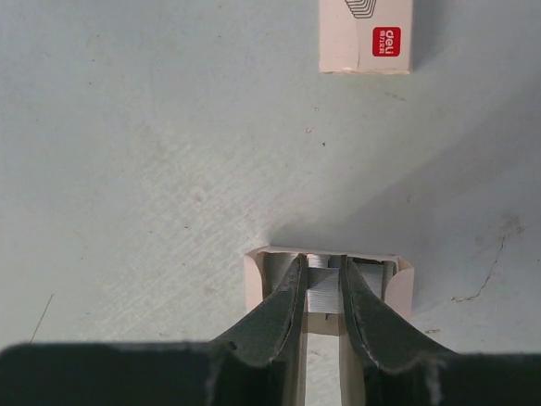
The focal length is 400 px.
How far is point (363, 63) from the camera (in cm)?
12.5
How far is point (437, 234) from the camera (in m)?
0.15
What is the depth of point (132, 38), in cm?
15.6
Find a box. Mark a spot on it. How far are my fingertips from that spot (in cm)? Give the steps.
Where the fingertips would meet: at (324, 268), depth: about 14.9 cm
Box: at (364, 25), depth: about 12.3 cm
Forward = object depth - fingertip depth = 12.3 - 14.9 = -2.6 cm
Right of the fingertips: about 1.3 cm
Down from the fingertips: about -7.8 cm
Total distance = sqrt(forward^2 + right^2 + down^2) = sqrt((-2.6)^2 + 1.3^2 + (-7.8)^2) = 8.3 cm
